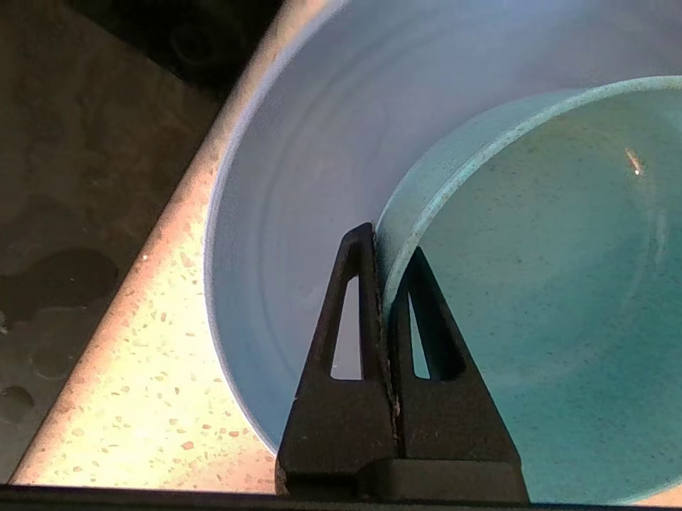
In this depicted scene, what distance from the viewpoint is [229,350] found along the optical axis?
152 mm

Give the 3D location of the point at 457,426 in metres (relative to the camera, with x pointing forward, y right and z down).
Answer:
(0.076, 0.019, 0.028)

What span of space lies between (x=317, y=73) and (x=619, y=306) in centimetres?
13.3

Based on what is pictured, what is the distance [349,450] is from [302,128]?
3.87 inches

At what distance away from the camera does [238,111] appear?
0.14 metres

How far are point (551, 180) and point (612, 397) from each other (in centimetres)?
7.6

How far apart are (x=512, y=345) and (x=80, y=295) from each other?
0.15 meters

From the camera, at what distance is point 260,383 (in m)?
0.15

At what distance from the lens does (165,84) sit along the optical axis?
0.447ft

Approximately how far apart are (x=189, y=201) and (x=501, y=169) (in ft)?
0.32

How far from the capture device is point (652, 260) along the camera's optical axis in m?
0.16

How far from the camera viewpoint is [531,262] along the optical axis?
0.16 metres

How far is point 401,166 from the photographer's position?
15.0 centimetres

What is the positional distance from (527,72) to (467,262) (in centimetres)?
6.4

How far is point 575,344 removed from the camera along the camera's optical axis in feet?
0.56

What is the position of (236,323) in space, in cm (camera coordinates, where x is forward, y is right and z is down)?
(15.2, -3.5, 2.3)

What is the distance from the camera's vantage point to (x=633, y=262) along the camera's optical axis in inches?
6.48

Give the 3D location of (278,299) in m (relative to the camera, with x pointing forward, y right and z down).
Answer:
(0.155, -0.021, 0.015)
